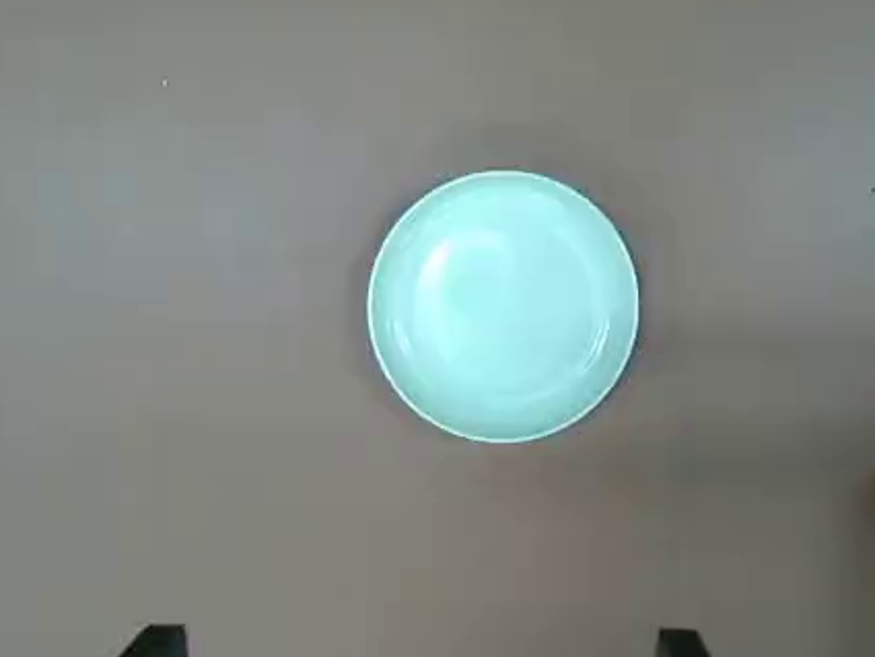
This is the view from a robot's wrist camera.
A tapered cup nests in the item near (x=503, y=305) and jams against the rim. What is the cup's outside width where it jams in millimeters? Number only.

183

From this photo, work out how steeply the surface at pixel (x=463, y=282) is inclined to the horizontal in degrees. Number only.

3

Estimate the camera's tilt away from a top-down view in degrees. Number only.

4

